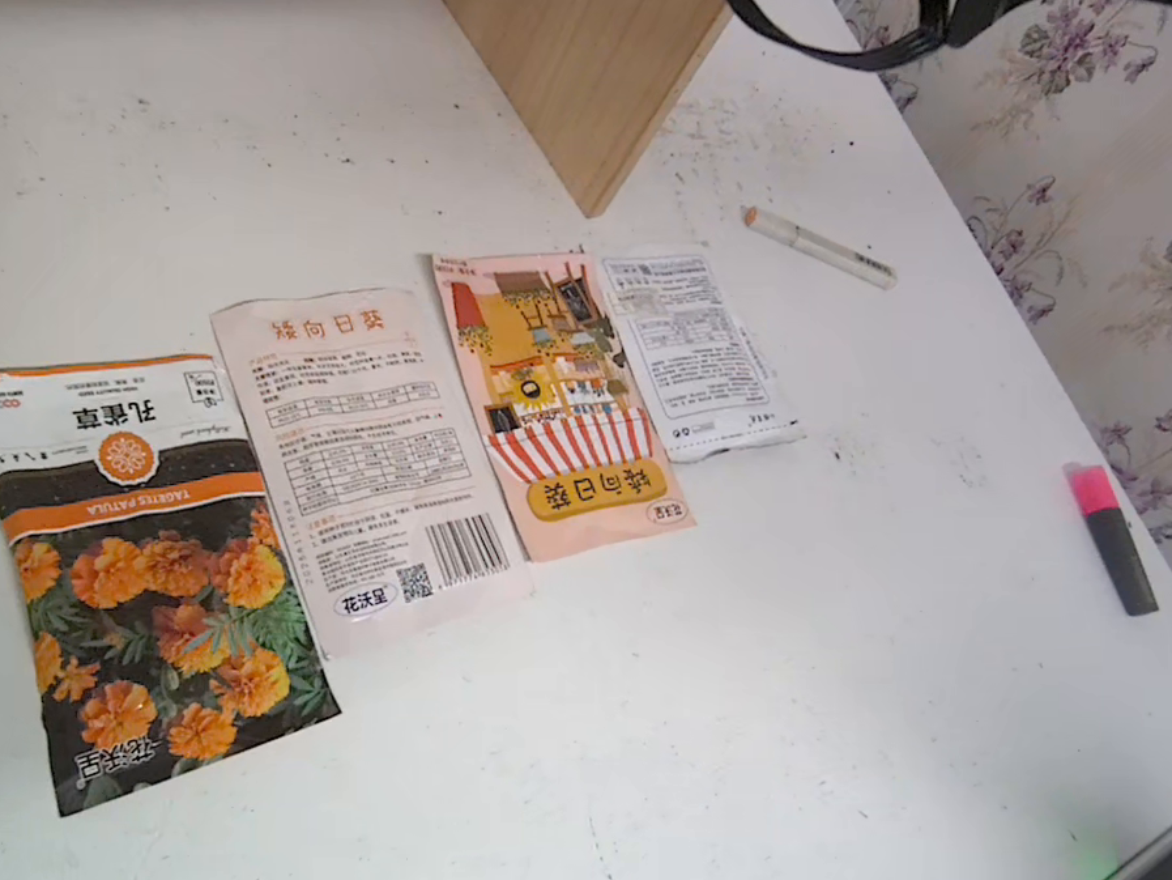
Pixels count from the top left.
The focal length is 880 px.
If the pen at (772, 225) started tipping sideways toward the marigold packet at (180, 672), which side of the pen at (772, 225), right or left as the camera sees it, would need a brace? Answer: Left.
Placing cropped thumbnails of the pen at (772, 225) and the marigold packet at (180, 672) side by side in their original left-to-right order, which would be at the left end, the pen at (772, 225) or the marigold packet at (180, 672)? Answer: The marigold packet.
If I tell someone to run a cable straight from the camera to one object, which needs less cable, the pen at (772, 225) or the marigold packet at (180, 672)? Answer: The marigold packet.
